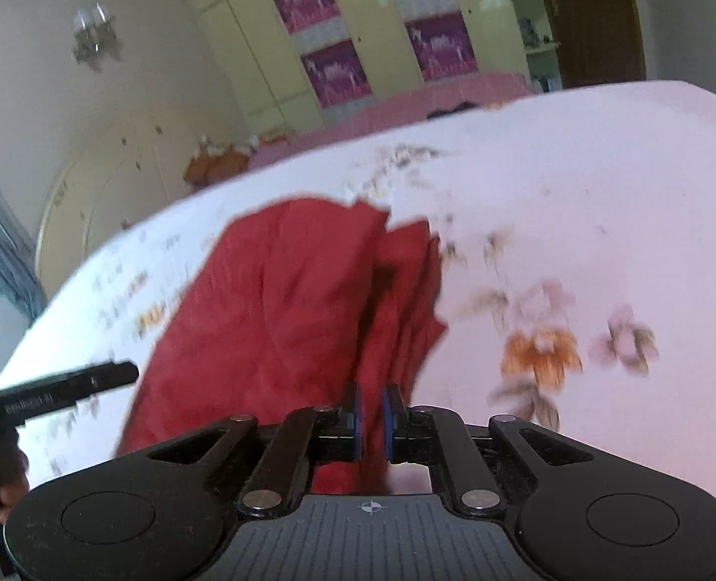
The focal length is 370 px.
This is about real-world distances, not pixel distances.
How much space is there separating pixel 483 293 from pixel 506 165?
236 mm

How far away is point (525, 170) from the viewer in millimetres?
405

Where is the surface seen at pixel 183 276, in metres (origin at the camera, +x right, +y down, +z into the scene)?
(-0.266, -0.023, 0.525)

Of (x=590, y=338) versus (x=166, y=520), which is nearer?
(x=166, y=520)

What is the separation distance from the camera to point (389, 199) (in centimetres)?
46.9

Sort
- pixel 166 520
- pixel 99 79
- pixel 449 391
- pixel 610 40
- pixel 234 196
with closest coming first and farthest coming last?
pixel 166 520, pixel 449 391, pixel 234 196, pixel 99 79, pixel 610 40

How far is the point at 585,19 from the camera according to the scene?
1.774 m

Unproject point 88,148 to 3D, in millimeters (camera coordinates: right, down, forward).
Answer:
(-1215, -652, 1264)

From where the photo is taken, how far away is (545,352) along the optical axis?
221 mm

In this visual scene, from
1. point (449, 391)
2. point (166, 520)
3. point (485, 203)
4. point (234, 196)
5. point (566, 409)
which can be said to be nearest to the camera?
point (166, 520)

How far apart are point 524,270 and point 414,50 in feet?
7.536

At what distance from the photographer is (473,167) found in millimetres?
457

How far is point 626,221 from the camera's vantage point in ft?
0.898

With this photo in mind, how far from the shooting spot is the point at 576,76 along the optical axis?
6.886ft

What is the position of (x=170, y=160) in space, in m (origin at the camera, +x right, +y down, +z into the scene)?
(-1.012, -0.709, 1.742)

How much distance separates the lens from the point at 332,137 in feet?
5.663

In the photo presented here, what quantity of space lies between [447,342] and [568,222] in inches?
6.83

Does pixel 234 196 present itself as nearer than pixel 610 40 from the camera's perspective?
Yes

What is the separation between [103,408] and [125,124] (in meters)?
1.691

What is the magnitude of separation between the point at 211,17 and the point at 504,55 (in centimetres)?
197.1

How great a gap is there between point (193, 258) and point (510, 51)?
231.7cm

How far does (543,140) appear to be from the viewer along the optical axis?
447 millimetres

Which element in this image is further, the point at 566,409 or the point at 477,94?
the point at 477,94
